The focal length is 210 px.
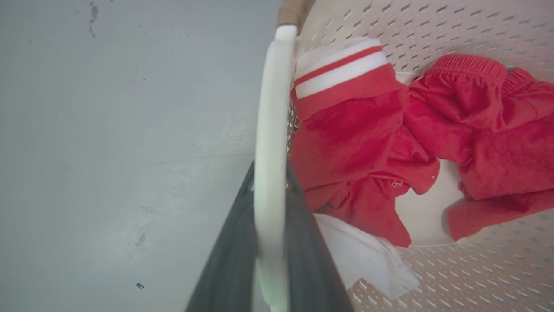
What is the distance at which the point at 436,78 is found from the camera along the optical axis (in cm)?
22.1

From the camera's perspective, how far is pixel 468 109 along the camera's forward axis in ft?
0.681

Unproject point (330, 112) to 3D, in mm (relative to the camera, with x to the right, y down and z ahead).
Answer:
(49, -32, 192)

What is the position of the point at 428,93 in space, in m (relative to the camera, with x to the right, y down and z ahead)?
(0.169, -0.060, 0.232)

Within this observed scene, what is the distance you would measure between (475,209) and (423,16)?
0.233 metres

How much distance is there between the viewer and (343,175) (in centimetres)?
19.2

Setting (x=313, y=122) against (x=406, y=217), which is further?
(x=406, y=217)

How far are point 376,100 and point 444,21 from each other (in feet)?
0.277

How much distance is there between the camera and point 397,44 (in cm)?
19.9

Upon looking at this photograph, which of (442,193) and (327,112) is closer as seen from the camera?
(327,112)

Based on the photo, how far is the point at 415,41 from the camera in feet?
0.645

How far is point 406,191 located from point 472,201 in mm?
96

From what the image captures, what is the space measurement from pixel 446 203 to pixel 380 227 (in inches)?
5.00

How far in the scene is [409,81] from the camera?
24.5 centimetres

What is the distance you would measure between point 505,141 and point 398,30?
0.164 meters

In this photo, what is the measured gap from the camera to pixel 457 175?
262 millimetres

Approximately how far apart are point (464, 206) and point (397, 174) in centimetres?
11.3

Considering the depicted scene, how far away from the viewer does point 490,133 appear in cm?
21.4

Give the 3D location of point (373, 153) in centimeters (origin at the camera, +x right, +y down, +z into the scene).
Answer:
(8.8, 0.5, 19.1)

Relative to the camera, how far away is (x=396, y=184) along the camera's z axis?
24.2 centimetres
